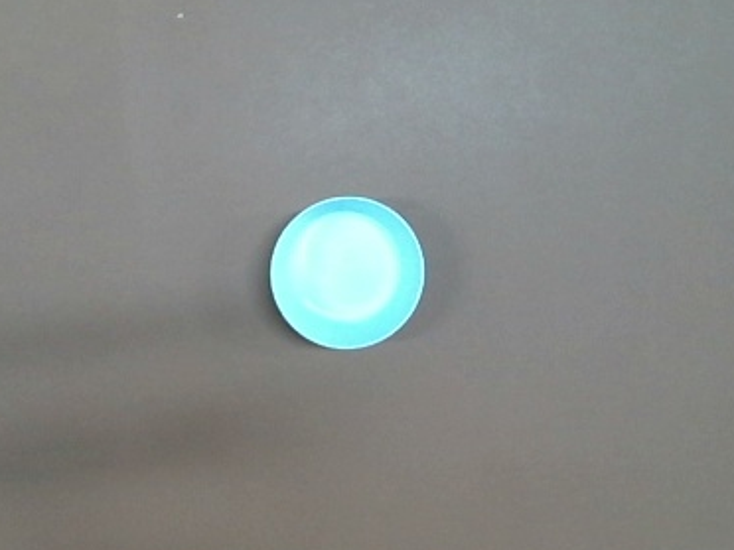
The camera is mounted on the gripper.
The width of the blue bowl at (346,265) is twelve centimetres.
